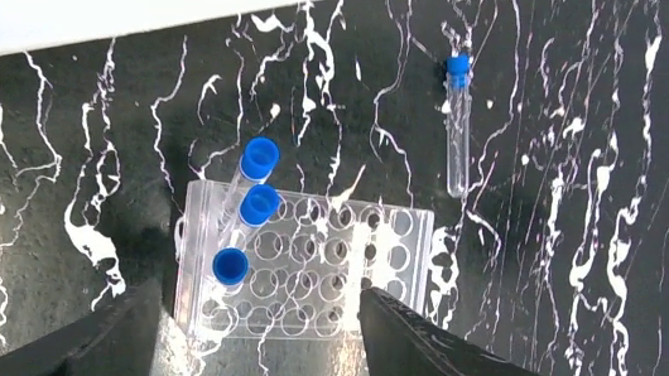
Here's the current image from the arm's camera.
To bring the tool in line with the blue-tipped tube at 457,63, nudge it right.
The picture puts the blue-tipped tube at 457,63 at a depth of 30.5 cm.
